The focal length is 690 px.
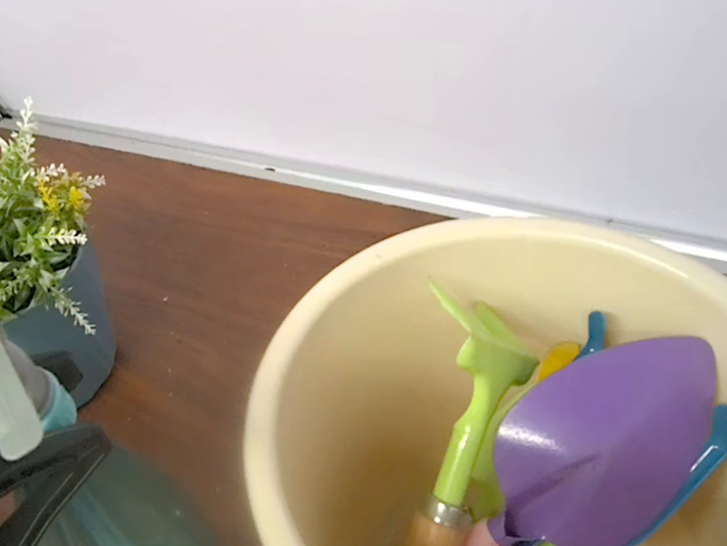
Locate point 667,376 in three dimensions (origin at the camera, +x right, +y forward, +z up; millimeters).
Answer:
(120, 328, -40)

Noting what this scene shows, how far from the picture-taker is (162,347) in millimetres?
561

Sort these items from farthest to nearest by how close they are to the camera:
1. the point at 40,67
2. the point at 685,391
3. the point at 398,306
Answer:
1. the point at 40,67
2. the point at 398,306
3. the point at 685,391

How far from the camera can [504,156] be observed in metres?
0.602

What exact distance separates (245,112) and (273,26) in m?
0.096

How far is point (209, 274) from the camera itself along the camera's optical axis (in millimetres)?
619

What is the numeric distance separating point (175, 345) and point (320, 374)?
264 mm

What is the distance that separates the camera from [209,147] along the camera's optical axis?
706mm

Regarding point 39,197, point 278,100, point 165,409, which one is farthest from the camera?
point 278,100

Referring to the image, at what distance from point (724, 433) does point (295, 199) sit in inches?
17.23

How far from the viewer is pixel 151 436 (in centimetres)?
50.1

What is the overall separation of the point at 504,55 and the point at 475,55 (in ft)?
0.068

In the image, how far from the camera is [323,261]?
0.625m

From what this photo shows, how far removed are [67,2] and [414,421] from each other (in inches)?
20.84

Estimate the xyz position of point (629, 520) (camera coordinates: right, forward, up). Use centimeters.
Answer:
(10.8, 33.5, -10.0)

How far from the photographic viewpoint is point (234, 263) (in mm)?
629

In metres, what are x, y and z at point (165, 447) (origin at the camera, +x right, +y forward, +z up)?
(-0.148, 0.493, -0.122)

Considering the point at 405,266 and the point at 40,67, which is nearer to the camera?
the point at 405,266

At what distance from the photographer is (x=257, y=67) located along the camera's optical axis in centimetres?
62.4

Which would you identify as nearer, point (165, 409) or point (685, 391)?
point (685, 391)

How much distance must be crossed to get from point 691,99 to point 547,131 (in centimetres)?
9.1

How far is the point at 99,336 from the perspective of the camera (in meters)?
0.508
